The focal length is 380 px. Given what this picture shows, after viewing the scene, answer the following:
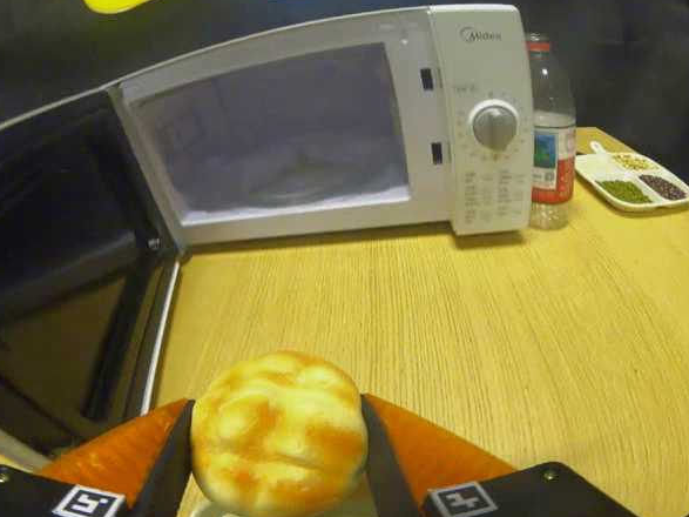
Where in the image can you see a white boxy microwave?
[326, 127]

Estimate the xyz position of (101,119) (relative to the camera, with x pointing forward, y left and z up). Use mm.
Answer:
(270, 210, 144)

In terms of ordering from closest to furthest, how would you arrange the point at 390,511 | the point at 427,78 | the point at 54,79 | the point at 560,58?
the point at 390,511, the point at 427,78, the point at 560,58, the point at 54,79

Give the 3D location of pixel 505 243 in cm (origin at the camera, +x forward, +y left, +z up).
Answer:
(36.1, -16.2, 1.6)

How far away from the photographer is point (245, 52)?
0.26 metres

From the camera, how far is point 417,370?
0.26 m

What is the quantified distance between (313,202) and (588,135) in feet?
1.76

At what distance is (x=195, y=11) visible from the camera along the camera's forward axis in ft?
1.75

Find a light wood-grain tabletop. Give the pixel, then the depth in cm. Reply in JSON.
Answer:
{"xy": [514, 333], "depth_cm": 27.3}

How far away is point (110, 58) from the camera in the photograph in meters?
0.58

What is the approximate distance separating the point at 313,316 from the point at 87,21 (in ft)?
2.70

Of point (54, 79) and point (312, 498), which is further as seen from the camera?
point (54, 79)

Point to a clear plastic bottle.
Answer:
(551, 133)

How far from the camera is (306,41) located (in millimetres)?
248

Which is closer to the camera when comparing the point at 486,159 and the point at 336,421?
the point at 336,421

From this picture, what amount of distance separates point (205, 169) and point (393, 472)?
0.38m

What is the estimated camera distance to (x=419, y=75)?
10.28 inches

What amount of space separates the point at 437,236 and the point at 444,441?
300mm

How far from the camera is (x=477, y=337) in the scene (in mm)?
277

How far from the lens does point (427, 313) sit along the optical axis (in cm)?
30.7
